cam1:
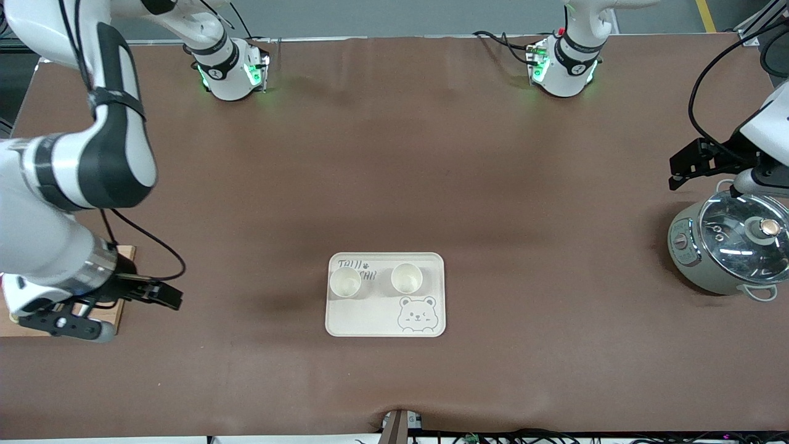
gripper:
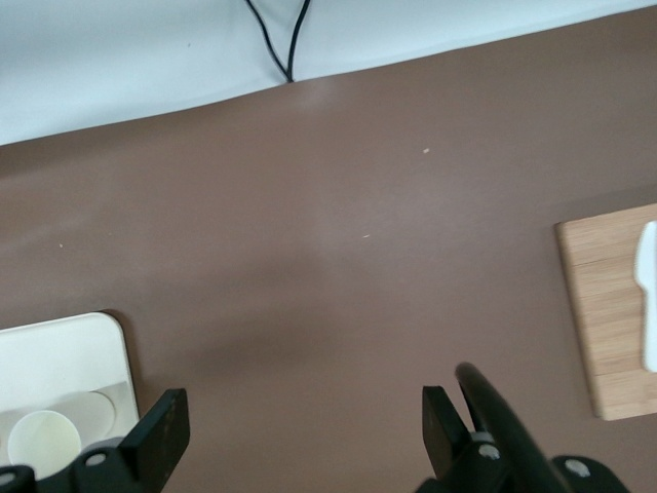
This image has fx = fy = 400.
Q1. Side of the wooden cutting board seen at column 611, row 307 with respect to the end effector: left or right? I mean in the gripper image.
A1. right

